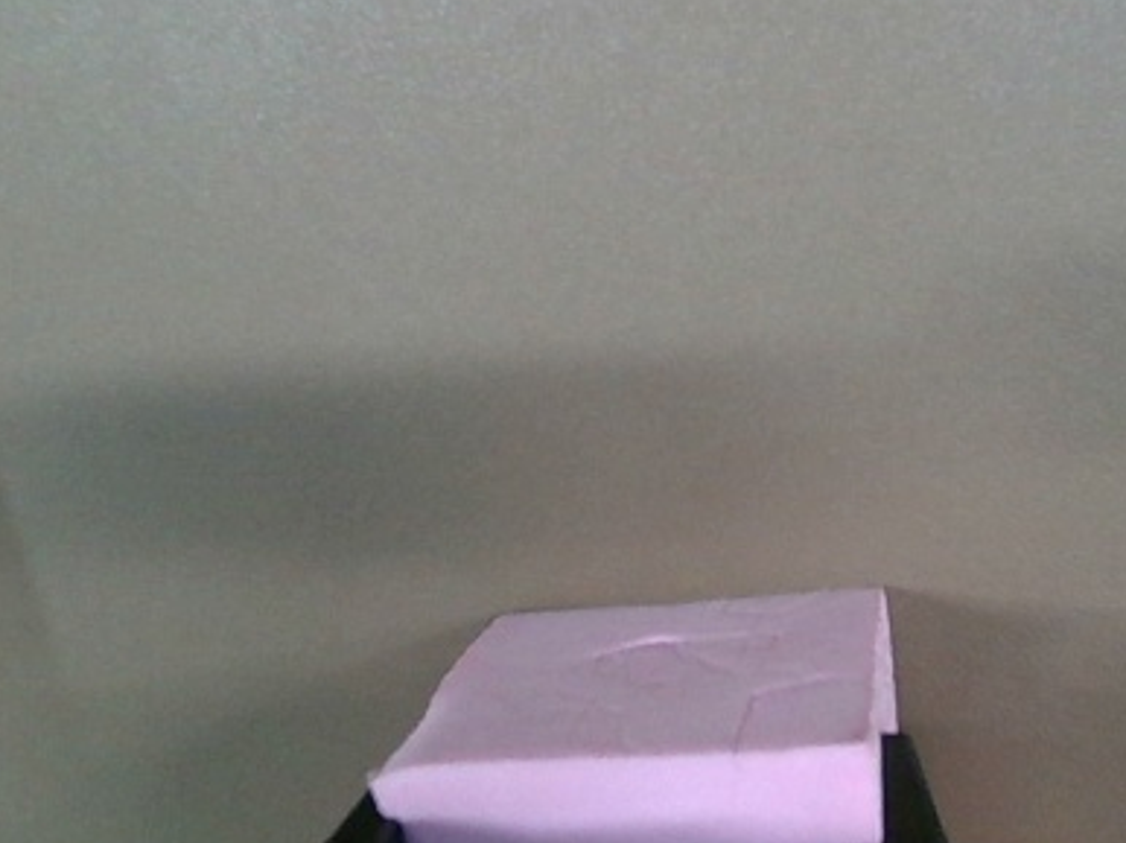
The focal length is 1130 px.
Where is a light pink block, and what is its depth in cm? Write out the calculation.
Location: (628, 791)
Endpoints: (406, 825), (879, 825)
Apparent size = 879 − 406 = 473 px
Real size ≈ 5.3 cm
Depth = focal length × real size ÷ apparent size = 1130 × 5.3 ÷ 473 = 12.7 cm
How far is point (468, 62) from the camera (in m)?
0.169
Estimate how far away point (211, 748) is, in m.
0.199
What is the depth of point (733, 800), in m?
0.122
